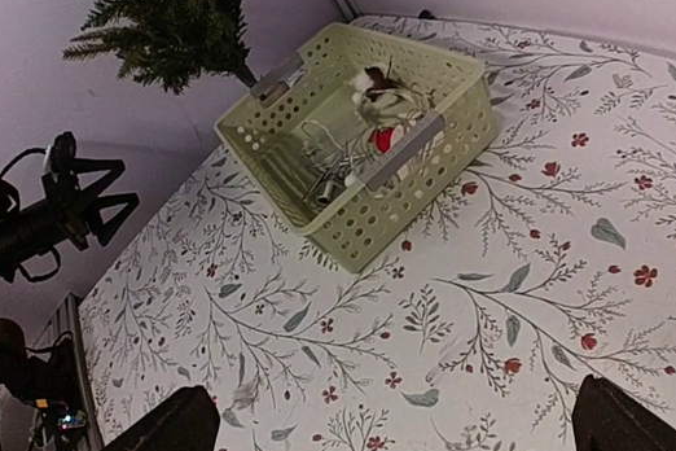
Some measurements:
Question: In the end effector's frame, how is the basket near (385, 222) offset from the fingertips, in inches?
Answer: Left by 0.1 inches / down by 3.8 inches / forward by 10.3 inches.

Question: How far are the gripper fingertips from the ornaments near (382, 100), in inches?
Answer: 17.1 inches.

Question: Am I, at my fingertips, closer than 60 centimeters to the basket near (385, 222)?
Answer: Yes.

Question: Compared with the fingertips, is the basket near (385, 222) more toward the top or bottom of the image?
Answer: Top.

